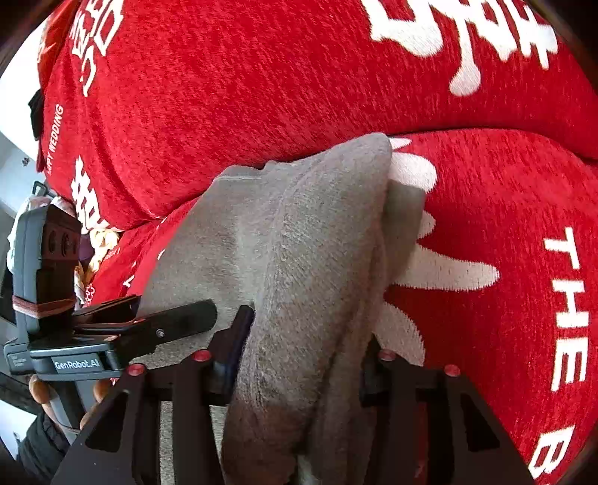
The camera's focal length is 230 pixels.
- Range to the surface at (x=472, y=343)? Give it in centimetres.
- It's 8.3cm away.
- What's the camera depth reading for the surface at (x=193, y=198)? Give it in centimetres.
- 35.8cm or so.
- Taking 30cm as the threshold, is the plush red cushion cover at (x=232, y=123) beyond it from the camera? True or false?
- False.
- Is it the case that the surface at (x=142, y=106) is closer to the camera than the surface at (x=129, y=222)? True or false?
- True.
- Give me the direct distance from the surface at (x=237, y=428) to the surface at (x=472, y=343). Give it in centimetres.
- Around 11.2cm.
